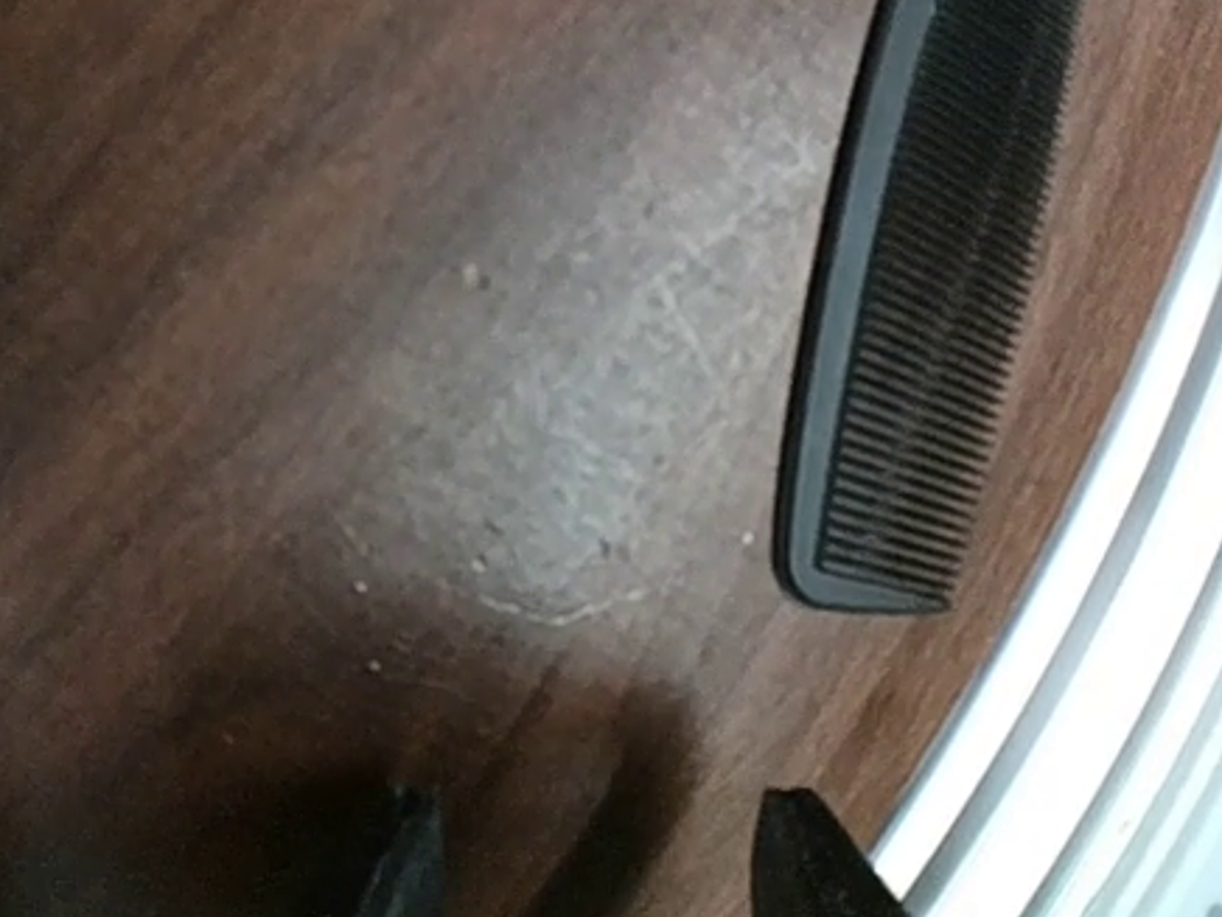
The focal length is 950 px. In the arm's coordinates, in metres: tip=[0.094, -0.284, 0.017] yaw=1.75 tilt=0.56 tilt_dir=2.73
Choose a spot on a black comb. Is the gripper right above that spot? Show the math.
Black comb: pixel (937, 197)
Going straight down, the gripper lands at: (570, 797)
Error right in the picture ~ 0.050 m
Error up in the picture ~ 0.073 m
Picture right, in the arm's axes = (cos(yaw), sin(yaw)) = (cos(1.75), sin(1.75)) = (-0.178, 0.984)
Picture up, in the arm's axes = (-sin(yaw), cos(yaw)) = (-0.984, -0.178)
Move = error right * picture right + error up * picture up = 0.050 * (-0.178, 0.984) + 0.073 * (-0.984, -0.178) = (-0.081, 0.036) m
Target = tip + move = (0.094, -0.284) + (-0.081, 0.036) = (0.013, -0.248) m
Distance to move = sqrt((-0.081)**2 + 0.036**2) = 0.089 m
Lined up (within 0.02 m)? 0.089 >= 0.02, so no
